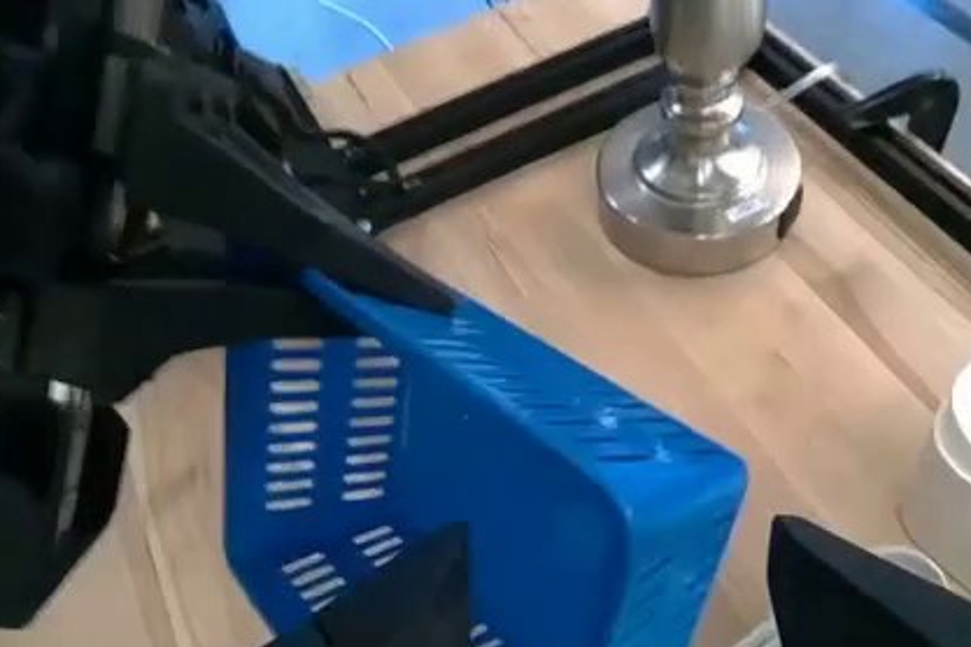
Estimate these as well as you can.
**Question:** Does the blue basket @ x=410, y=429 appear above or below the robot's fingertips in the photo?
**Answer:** Above.

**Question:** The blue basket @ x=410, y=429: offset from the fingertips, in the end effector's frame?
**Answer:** 0.052 m left; 0.024 m down; 0.111 m forward.

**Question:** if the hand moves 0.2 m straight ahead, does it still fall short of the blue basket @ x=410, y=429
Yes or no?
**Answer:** No.

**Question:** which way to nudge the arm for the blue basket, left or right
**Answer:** Left.

